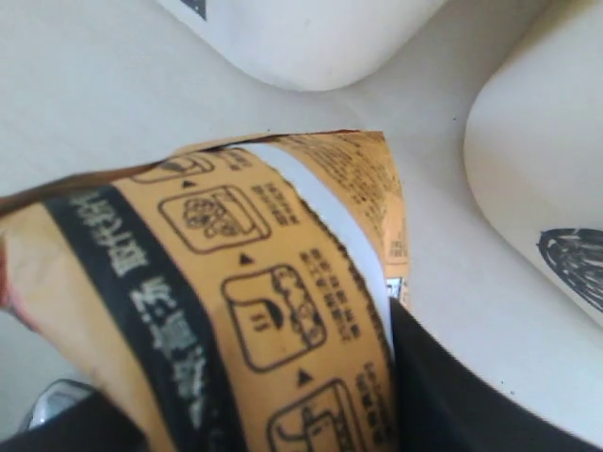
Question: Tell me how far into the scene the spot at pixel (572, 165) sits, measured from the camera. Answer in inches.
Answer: Close to 5.0 in.

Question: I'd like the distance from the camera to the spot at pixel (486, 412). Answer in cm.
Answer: Somewhere near 6.9 cm.

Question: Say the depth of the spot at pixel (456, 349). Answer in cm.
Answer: Somewhere near 18.3 cm.

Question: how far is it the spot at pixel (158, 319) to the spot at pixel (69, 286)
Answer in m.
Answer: It's about 0.012 m.

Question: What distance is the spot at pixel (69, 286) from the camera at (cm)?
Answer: I'd estimate 6.1 cm.

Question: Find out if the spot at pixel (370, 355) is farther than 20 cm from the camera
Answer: No

